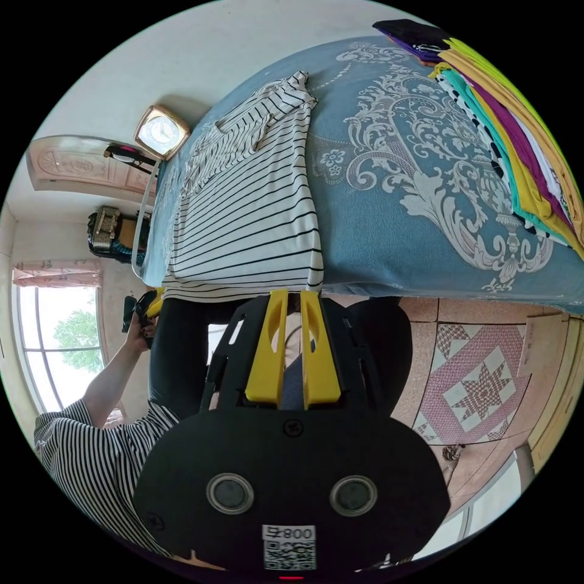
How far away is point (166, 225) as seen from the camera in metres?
0.923

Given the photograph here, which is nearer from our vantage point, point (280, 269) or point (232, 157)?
point (280, 269)

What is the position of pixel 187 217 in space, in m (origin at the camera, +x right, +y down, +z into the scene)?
(-0.514, -0.384, 0.676)

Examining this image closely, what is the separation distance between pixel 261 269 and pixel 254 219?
13.4 cm

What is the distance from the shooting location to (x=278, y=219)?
1.180 feet

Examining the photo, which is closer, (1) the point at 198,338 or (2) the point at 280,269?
(2) the point at 280,269

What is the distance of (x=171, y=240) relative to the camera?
2.633ft

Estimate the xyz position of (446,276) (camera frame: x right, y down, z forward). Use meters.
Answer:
(0.263, -0.036, 0.224)

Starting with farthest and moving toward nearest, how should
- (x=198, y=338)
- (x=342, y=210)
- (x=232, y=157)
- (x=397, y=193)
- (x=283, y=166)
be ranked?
(x=198, y=338)
(x=232, y=157)
(x=283, y=166)
(x=342, y=210)
(x=397, y=193)

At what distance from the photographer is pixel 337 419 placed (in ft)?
0.156

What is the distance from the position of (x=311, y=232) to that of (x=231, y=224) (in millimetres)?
287

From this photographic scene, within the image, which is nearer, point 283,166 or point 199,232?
point 283,166

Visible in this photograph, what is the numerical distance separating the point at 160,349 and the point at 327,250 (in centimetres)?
68.5

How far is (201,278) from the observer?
23.97 inches

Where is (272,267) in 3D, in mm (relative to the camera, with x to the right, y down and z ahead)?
(-52, -70, 393)

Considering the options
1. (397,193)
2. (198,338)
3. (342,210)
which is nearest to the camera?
(397,193)

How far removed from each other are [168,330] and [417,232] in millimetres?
818

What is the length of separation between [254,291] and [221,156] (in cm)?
61.7

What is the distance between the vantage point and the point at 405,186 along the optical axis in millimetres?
220

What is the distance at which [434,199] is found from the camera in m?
0.194

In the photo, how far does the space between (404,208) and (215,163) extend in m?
0.774

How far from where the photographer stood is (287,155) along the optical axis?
1.187 feet

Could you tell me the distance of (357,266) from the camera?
298 mm
